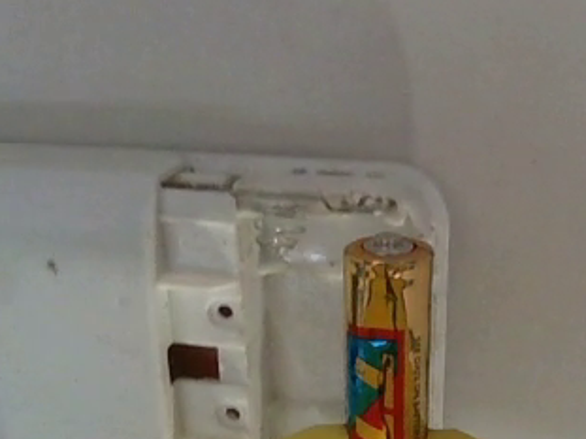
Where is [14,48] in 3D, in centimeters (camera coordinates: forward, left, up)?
(11.3, 4.0, 2.5)

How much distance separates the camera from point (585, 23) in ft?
0.292

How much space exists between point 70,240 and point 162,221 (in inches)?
0.48

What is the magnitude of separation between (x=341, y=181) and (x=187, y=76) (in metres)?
0.027

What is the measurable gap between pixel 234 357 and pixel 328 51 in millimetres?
43

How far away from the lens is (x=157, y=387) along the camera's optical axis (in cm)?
10.3

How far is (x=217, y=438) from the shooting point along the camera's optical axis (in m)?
0.104

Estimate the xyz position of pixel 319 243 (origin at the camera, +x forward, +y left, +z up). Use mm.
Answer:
(100, -4, -3)

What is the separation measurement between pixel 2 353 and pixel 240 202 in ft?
0.132

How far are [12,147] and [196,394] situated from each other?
47 millimetres

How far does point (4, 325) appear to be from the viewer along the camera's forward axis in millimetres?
107

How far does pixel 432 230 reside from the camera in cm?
10.1

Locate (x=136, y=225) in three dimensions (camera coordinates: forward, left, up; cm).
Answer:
(10.0, 2.0, -0.1)

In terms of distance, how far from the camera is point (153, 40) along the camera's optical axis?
10.6cm

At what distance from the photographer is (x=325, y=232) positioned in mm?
99

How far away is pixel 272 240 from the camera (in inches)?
3.97

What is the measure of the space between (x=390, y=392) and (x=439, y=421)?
3.3 centimetres

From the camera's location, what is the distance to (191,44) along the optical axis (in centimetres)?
10.5
